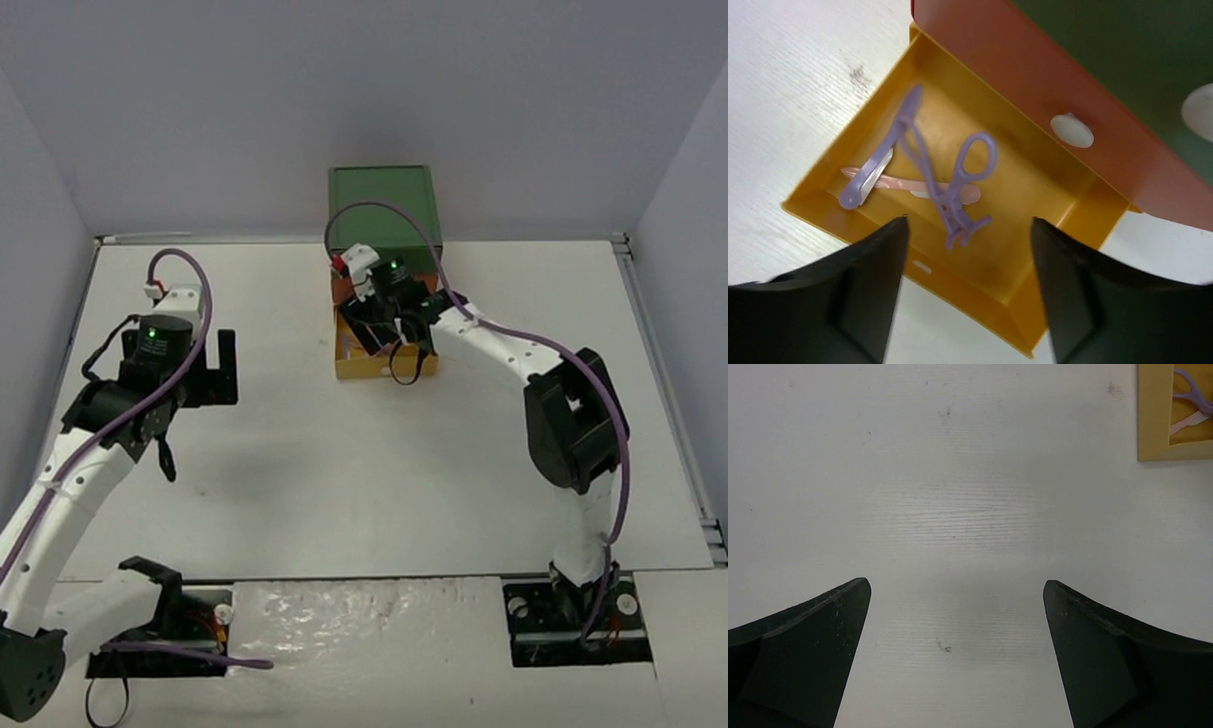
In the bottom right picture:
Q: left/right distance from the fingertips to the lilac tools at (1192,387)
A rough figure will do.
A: 0.26 m right.
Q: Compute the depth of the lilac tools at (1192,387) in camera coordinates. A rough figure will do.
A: 0.33 m.
